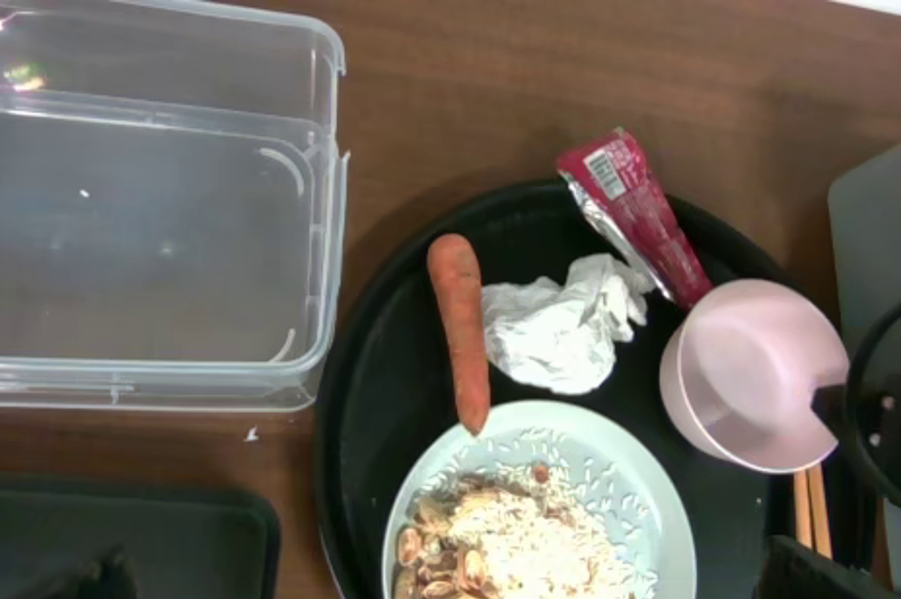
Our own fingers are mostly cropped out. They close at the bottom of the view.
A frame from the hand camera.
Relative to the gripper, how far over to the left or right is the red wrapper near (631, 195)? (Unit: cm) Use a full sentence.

Centering the tool tip on the red wrapper near (631, 195) calls for a sideways translation of 11.8cm to the right.

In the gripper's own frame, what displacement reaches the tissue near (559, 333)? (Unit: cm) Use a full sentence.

In gripper coordinates, the offset from the fingertips to the tissue near (559, 333) is 6.4cm to the right, 8.7cm down and 28.0cm forward.

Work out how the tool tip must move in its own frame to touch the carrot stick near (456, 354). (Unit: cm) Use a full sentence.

In the end effector's own frame, reaching the carrot stick near (456, 354) takes a move of 0.2cm to the right, 9.1cm down and 25.8cm forward.

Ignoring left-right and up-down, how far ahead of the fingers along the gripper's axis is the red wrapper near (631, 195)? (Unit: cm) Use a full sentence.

Moving straight along its axis, the tool tip reaches the level of the red wrapper near (631, 195) after 35.0cm.

